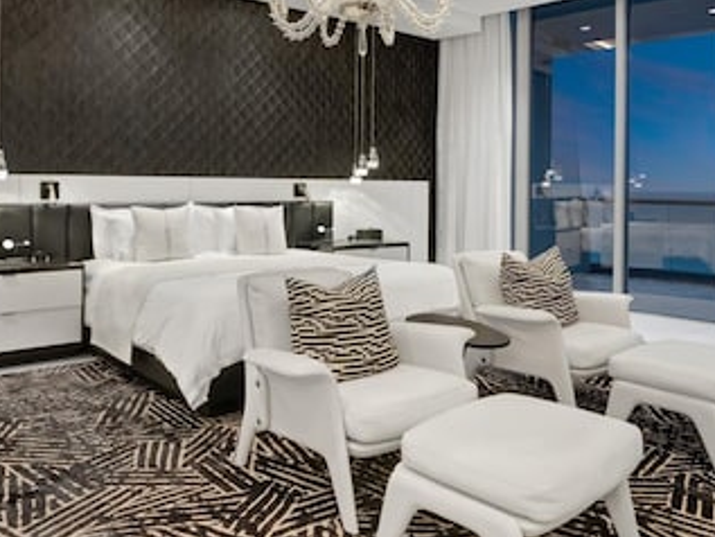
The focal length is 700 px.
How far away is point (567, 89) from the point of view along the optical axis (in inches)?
281

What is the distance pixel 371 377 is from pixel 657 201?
4785 mm

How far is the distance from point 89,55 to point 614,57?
470 cm

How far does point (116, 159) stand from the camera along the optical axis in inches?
215

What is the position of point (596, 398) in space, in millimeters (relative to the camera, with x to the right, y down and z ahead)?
(1339, 710, 4092)

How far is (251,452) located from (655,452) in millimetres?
1805

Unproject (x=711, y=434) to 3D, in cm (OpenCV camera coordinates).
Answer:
(146, 67, 304)

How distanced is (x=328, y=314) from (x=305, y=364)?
381mm

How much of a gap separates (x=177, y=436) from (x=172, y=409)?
420 millimetres

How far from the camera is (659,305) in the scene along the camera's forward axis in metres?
7.02

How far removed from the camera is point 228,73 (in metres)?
6.10

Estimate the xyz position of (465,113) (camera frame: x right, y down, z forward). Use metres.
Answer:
(1.19, -1.72, 7.67)

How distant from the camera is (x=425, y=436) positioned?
230 cm

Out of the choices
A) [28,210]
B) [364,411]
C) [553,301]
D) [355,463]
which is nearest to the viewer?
[364,411]

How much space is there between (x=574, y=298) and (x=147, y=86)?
3683 mm

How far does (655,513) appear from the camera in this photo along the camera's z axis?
272cm

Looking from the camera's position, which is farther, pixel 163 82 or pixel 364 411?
pixel 163 82

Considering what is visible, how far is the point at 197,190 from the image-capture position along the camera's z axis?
19.5ft

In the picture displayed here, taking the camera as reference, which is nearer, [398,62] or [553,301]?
[553,301]

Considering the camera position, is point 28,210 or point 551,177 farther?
point 551,177

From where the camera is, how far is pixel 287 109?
21.6ft

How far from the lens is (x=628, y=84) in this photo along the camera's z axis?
6468 mm

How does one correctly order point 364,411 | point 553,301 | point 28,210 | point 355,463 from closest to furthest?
point 364,411 → point 355,463 → point 553,301 → point 28,210
